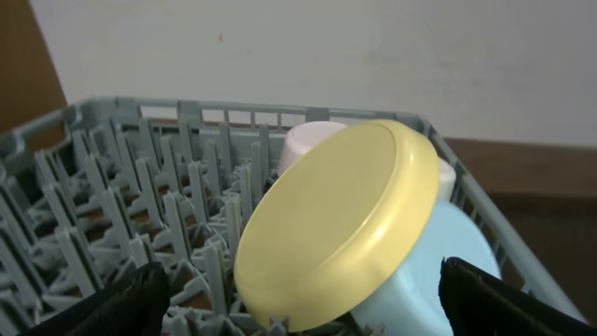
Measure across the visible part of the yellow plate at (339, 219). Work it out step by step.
Real size ≈ 16.2 cm
Edges: (249, 312), (424, 137)
Size in the image = √((424 - 249)² + (312 - 137)²) = 247 px
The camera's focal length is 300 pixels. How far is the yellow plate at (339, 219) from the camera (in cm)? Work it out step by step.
Depth = focal length · real size / size in the image = 300 · 16.2 / 247 = 19.7 cm
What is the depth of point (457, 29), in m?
0.513
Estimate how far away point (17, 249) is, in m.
0.238
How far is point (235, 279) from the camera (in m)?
0.223
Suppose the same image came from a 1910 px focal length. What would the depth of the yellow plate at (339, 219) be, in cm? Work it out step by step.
Depth = focal length · real size / size in the image = 1910 · 16.2 / 247 = 125.3 cm
